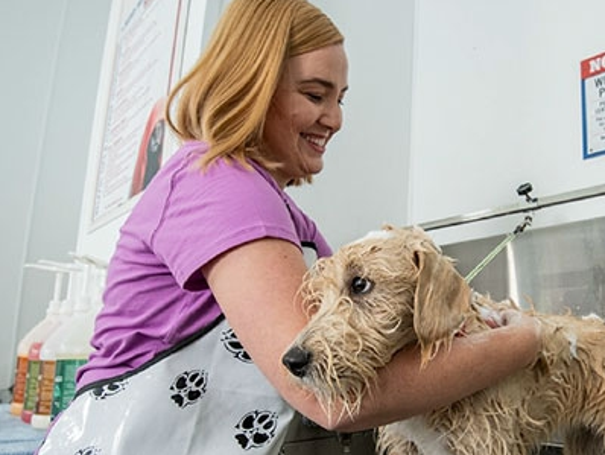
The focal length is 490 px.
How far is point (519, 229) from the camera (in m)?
1.303
